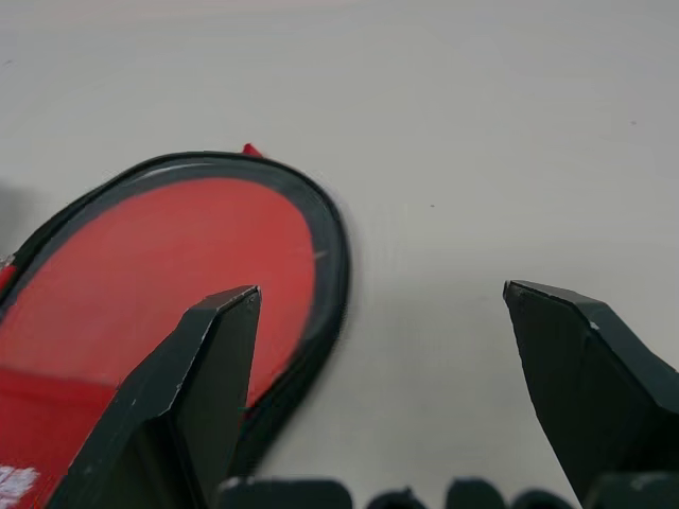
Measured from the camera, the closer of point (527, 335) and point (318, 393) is point (527, 335).
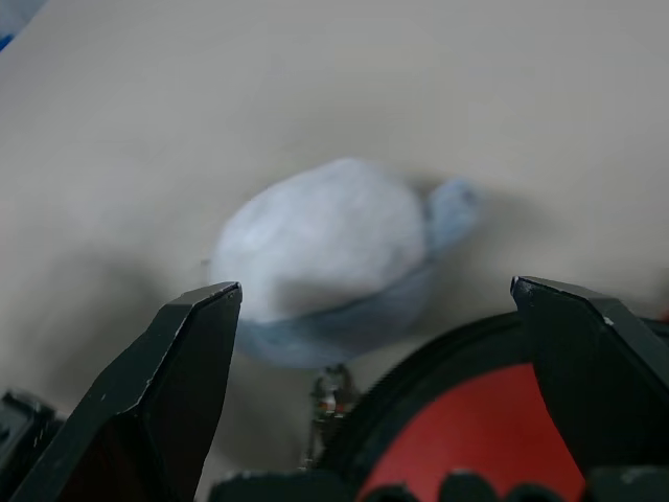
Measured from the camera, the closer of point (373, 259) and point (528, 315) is point (528, 315).
